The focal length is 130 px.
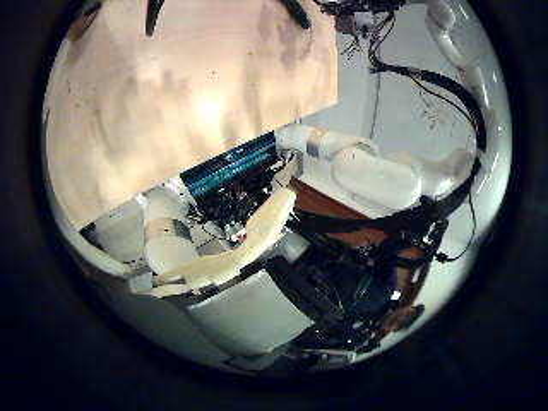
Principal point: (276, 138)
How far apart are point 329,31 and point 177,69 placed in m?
0.63

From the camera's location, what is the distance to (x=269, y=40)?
29.1 cm

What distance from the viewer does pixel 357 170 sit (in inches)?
10.32

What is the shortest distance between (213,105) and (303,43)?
365 millimetres

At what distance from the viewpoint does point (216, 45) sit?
214 millimetres

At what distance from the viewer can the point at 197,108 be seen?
23.2cm

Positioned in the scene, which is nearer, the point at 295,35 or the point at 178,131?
the point at 178,131

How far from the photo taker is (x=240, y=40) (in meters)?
0.24

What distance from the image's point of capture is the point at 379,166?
22.8cm

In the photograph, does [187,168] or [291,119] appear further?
[291,119]

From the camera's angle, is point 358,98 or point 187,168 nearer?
point 187,168

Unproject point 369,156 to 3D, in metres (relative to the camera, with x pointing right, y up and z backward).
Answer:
(0.216, -0.042, -0.259)

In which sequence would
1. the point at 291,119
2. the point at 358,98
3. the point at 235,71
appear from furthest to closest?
the point at 358,98 → the point at 291,119 → the point at 235,71

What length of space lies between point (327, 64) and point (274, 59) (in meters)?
0.33

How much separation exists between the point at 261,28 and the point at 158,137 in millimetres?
342

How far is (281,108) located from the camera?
0.39 metres

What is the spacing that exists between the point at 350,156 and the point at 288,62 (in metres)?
0.32

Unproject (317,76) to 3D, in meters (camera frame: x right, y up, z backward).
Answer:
(0.169, 0.254, -0.481)

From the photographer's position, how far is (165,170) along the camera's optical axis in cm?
21.0

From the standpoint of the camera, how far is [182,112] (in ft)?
0.69

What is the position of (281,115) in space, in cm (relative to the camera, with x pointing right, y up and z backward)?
(1.8, 7.2, -40.2)

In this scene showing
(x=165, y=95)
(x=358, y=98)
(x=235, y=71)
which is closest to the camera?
(x=165, y=95)

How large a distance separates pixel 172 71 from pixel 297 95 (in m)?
0.36
